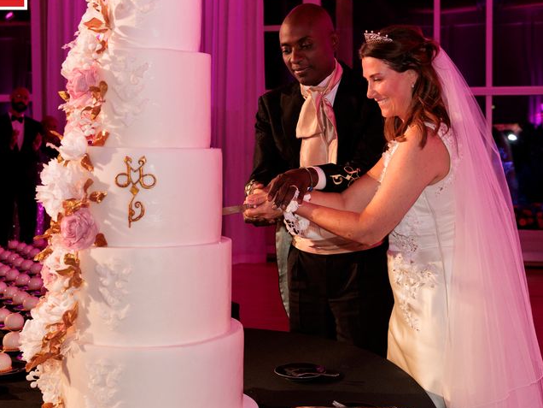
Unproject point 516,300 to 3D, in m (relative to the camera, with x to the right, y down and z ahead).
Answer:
(0.65, 0.26, 2.27)

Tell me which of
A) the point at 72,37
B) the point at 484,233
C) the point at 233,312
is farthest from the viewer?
the point at 72,37

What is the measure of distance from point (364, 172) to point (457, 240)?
2.05 ft

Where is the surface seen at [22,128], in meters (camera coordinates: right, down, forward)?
(-2.30, -0.69, 7.76)

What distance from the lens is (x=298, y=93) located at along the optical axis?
10.3 ft

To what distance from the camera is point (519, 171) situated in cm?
927

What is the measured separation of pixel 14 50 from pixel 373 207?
8860mm

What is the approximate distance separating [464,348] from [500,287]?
21 cm

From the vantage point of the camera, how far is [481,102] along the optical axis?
9.08 meters

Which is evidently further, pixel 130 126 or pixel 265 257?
pixel 265 257

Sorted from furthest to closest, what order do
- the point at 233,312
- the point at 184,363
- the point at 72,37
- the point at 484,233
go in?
the point at 72,37 → the point at 233,312 → the point at 484,233 → the point at 184,363

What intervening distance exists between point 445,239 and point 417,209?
0.11 metres

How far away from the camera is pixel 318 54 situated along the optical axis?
298 cm

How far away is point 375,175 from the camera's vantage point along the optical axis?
258 cm

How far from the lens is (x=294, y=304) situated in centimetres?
298

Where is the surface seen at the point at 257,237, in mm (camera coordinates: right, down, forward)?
(-146, 344, 8735)

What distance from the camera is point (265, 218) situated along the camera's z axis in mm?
2545

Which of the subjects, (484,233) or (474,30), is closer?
(484,233)

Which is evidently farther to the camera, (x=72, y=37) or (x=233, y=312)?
(x=72, y=37)

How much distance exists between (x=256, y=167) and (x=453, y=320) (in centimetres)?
127

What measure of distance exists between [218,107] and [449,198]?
21.7 ft

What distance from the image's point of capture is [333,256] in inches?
113

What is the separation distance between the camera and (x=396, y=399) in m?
1.85
